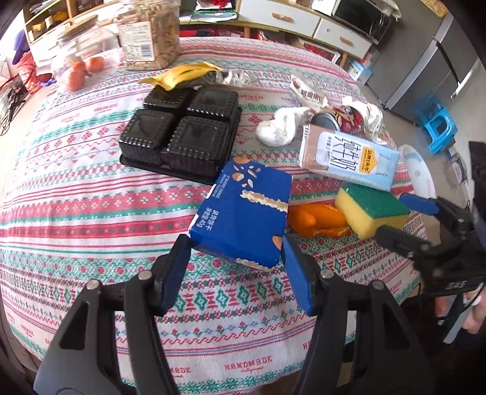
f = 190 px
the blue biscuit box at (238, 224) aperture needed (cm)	5.6
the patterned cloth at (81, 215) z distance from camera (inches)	5.5
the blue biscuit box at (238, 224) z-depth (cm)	11.3
